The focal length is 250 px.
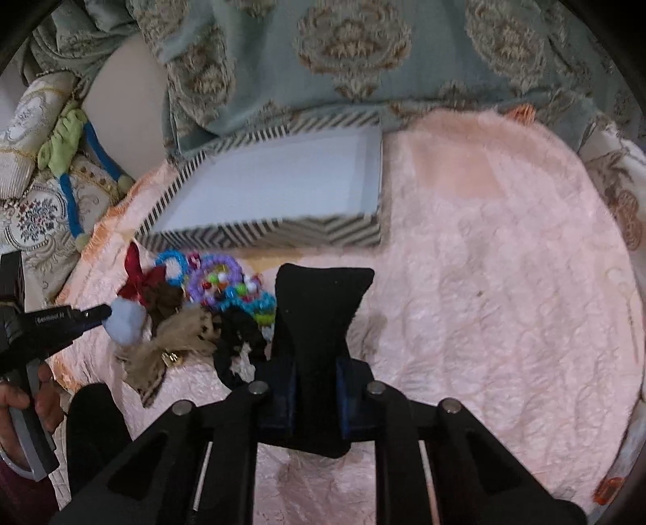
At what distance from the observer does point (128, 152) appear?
1.922 feet

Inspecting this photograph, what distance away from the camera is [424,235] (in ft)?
0.631

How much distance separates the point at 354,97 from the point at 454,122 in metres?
0.169

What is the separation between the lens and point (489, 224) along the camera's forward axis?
177 mm

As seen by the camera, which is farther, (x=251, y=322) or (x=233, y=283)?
(x=233, y=283)

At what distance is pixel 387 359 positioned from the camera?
143 millimetres

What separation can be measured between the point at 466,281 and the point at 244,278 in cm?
18.5

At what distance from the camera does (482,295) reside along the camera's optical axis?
14.5 cm

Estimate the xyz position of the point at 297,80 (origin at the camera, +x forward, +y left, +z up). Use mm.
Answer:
(336, 26, 344)

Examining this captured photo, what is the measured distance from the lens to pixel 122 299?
0.697ft

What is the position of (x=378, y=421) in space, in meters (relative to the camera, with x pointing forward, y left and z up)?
(0.066, -0.021, -0.045)

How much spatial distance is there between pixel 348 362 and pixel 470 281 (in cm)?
12.1

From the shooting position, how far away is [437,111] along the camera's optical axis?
0.267m

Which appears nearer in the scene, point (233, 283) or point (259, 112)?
point (233, 283)

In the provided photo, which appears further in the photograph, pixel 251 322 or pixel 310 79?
pixel 310 79

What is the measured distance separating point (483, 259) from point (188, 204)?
39.4 centimetres

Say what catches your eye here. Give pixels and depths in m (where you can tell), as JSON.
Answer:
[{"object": "black scrunchie", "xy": [238, 339]}, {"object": "tan bow", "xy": [178, 343], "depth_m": 0.169}, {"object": "open striped box", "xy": [263, 234], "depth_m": 0.220}, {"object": "black velvet bow", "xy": [319, 315]}, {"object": "teal patterned cushion", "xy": [363, 49]}]

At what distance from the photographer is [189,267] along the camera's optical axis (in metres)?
0.246
